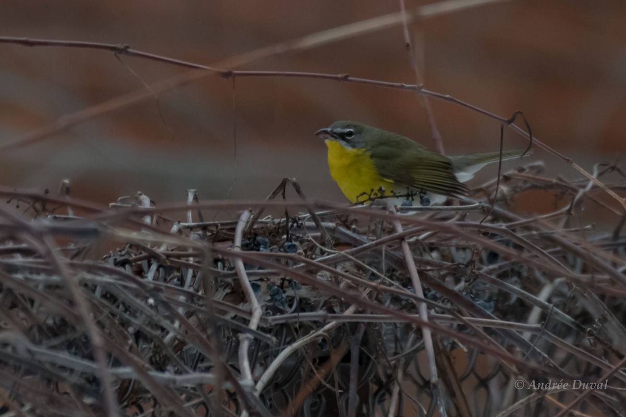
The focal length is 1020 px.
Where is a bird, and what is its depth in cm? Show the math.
Pixel: (397, 166)
Edges: (328, 156), (529, 152)
Apparent size = √((529 - 328)² + (156 - 152)²) = 201 px
Real size ≈ 15.5 cm
Depth = focal length × real size / apparent size = 1020 × 15.5 / 201 = 78.7 cm
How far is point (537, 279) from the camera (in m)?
0.56
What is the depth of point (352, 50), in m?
0.97
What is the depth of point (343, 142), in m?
0.79
